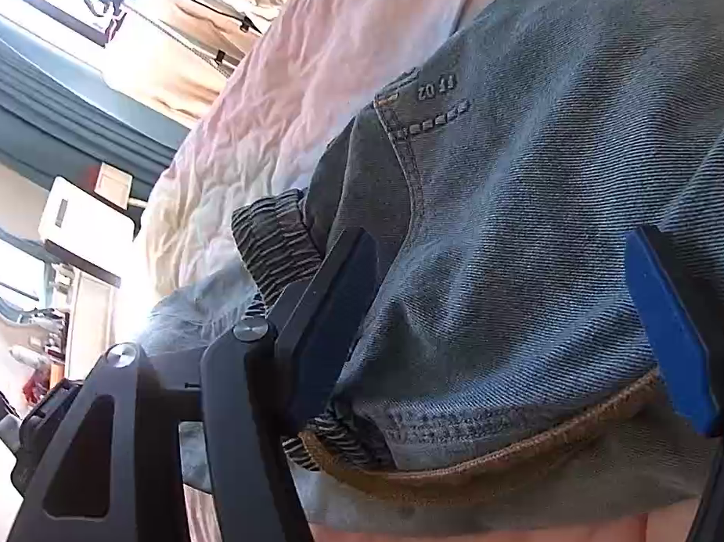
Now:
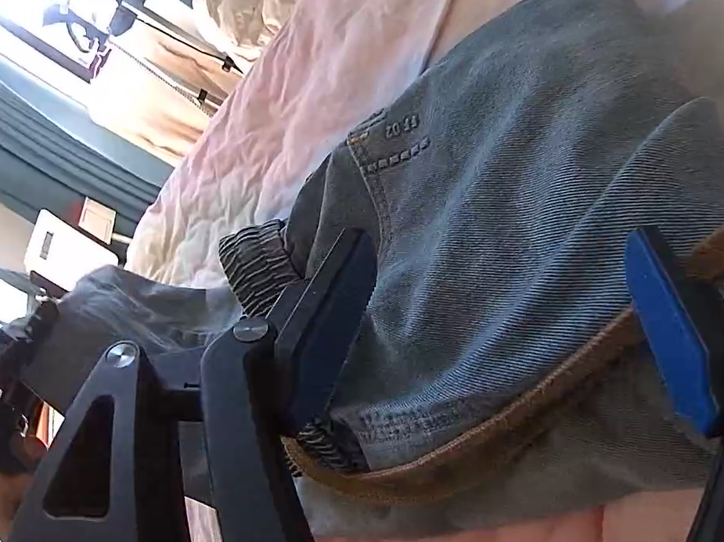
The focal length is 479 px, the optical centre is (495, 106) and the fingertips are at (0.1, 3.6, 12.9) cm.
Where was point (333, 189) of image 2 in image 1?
[357, 157]
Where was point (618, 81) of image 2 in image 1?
[696, 42]
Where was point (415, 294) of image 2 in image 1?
[455, 282]
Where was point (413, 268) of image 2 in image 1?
[451, 251]
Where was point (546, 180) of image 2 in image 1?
[618, 155]
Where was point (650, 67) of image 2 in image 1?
out of view
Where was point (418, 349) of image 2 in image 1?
[460, 346]
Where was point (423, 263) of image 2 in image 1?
[464, 246]
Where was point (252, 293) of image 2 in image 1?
[267, 271]
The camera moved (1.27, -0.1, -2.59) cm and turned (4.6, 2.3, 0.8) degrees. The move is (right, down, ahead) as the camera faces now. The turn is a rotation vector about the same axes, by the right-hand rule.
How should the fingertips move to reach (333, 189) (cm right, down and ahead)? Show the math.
In image 1: (357, 157)
Lens distortion: too large to triangulate
Depth ~ 25.7 cm
Right of the camera ~ -9.2 cm
Down from the camera ~ 4.7 cm
From the fingertips = (right, down, depth) - fingertips = (-9.2, 4.7, 25.7) - (0.1, 3.6, 12.9) = (-9.3, 1.1, 12.8) cm
Between the fingers? no
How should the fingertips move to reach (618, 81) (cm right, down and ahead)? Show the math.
In image 1: (696, 42)
Lens distortion: too large to triangulate
Depth ~ 17.3 cm
Right of the camera ~ 4.6 cm
Down from the camera ~ -0.9 cm
From the fingertips = (right, down, depth) - fingertips = (4.6, -0.9, 17.3) - (0.1, 3.6, 12.9) = (4.5, -4.5, 4.4) cm
Between the fingers? no
